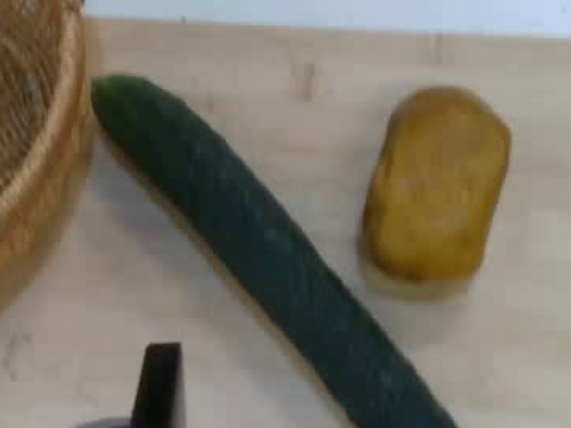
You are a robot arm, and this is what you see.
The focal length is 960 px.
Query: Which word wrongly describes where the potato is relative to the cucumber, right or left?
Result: left
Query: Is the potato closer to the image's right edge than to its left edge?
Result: yes
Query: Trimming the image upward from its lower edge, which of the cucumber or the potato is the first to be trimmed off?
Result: the cucumber
